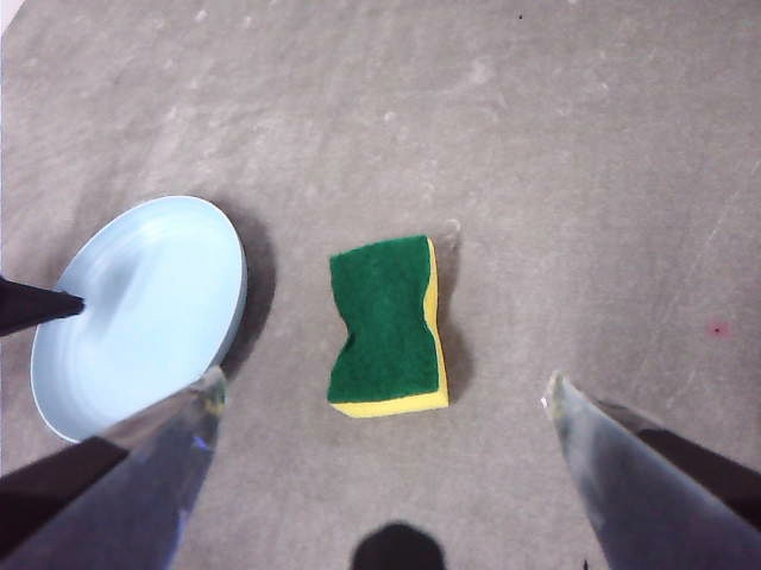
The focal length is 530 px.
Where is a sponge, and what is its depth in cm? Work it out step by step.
Location: (388, 323)
Opposite edges: (374, 244), (389, 414)
Size in the image = √((389 - 374)² + (414 - 244)²) = 171 px
Actual size ≈ 10.3 cm
Distance from the camera = focal length · actual size / size in the image = 530 · 10.3 / 171 = 31.9 cm
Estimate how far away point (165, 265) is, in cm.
44.5
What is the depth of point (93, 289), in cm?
45.4
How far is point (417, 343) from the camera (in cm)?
30.0
